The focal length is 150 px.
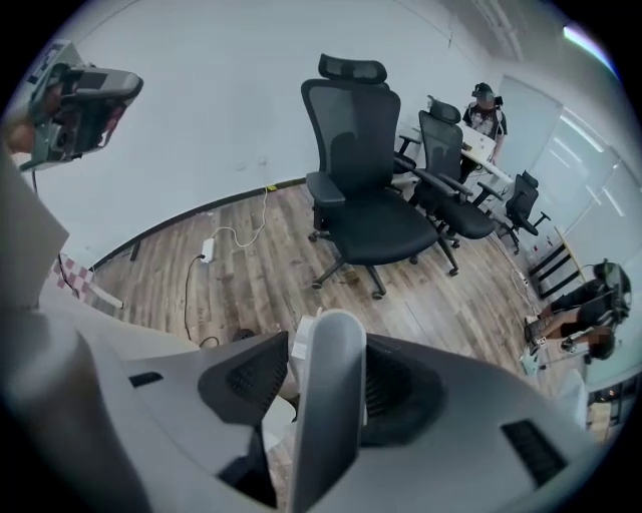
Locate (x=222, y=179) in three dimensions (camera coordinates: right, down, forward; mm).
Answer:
(-912, -744, 1169)

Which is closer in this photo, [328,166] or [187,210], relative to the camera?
[328,166]

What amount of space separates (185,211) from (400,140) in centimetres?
250.3

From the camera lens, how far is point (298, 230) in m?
1.19

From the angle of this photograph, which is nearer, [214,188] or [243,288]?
[243,288]

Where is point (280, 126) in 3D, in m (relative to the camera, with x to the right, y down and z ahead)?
(-0.343, -1.148, 1.035)

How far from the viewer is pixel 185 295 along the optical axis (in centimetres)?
83.4

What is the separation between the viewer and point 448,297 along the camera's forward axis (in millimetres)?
892

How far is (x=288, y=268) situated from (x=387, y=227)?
26.06 inches

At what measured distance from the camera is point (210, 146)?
0.91 metres

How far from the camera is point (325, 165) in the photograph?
652 mm

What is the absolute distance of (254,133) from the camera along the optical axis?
995 mm

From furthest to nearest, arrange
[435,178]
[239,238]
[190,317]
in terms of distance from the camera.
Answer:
1. [239,238]
2. [190,317]
3. [435,178]

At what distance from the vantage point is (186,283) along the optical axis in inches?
34.83

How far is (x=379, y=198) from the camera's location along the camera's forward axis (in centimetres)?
73.9

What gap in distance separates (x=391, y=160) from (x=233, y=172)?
1.31 m

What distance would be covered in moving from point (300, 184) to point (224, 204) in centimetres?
84.4

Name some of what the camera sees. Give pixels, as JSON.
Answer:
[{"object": "pale upright handle", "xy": [326, 421]}]
